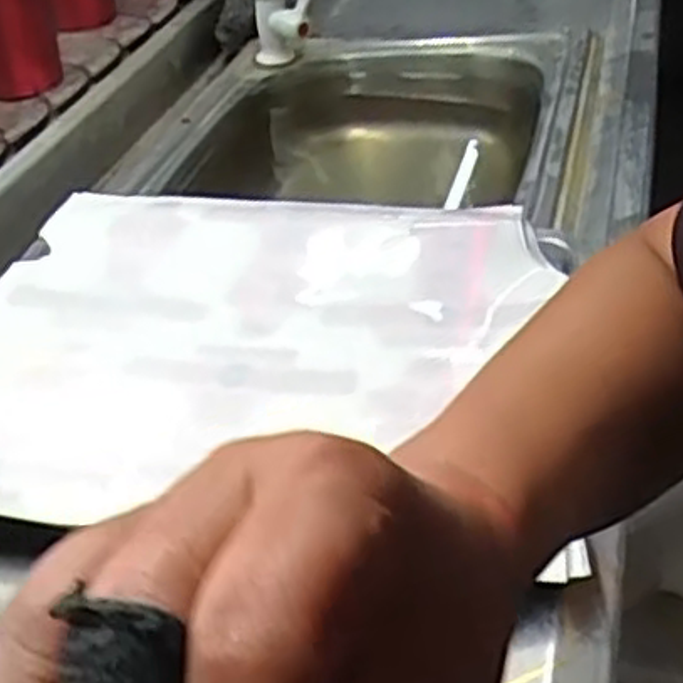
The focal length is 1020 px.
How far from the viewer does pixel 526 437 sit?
0.947 feet

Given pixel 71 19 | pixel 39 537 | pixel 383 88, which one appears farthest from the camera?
pixel 71 19

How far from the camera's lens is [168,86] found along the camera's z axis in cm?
103.1

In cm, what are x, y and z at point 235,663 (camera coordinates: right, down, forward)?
(-1.6, 4.8, 15.4)

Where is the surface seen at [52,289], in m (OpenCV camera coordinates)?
(-0.196, -0.035, 0.681)

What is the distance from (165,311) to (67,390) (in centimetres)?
8.8

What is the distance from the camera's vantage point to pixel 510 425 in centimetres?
29.9

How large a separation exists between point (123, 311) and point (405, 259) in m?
0.183

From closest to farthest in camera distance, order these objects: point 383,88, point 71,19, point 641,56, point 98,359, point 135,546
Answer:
point 135,546, point 98,359, point 641,56, point 383,88, point 71,19

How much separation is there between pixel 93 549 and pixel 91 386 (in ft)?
1.375

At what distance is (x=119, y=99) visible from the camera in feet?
3.058

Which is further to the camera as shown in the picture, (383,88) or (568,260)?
(383,88)

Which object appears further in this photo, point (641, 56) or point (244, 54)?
point (244, 54)

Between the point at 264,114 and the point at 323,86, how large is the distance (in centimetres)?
6.8

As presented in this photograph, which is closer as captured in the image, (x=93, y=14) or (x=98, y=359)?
(x=98, y=359)

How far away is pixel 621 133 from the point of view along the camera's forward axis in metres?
0.801

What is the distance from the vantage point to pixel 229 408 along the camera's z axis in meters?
0.573

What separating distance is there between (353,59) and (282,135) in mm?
104

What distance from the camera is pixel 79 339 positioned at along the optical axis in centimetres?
63.2

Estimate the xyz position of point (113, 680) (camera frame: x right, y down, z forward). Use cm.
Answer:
(-3.5, 5.1, 15.7)

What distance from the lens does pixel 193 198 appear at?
0.732 m

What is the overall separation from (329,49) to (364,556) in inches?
36.13

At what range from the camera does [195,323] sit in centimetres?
63.1
